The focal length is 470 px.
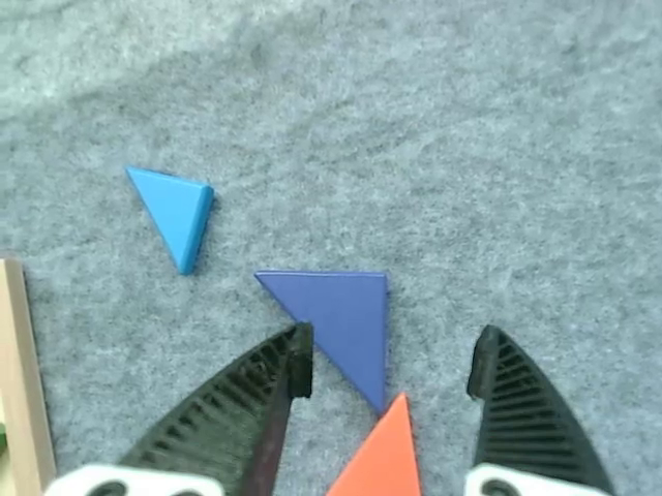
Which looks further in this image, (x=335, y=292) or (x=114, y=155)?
(x=114, y=155)

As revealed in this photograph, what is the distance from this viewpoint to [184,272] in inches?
6.74

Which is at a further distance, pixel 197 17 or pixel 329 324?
pixel 197 17

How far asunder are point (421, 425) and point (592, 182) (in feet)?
0.342

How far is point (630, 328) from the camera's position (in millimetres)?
158

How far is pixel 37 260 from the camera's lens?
0.185 metres

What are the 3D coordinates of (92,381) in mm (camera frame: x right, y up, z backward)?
(-94, -50, -176)

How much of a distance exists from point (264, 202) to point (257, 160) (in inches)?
0.66

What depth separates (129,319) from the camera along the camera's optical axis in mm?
177

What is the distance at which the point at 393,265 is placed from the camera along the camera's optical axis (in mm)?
170

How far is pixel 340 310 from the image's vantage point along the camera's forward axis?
16.0cm

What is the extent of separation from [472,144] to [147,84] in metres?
0.131

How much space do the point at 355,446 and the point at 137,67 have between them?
6.73 inches

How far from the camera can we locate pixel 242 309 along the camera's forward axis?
173 millimetres

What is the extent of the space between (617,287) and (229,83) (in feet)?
0.532

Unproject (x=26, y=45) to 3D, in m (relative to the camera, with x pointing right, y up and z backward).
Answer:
(-0.136, 0.087, -0.200)

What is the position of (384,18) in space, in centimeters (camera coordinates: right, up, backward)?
(1.6, 9.0, -18.3)

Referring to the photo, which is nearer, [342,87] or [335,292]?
[335,292]

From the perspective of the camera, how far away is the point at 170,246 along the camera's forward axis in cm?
17.1

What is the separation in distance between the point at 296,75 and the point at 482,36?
7.3cm

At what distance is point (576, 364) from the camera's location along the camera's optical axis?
0.159 m
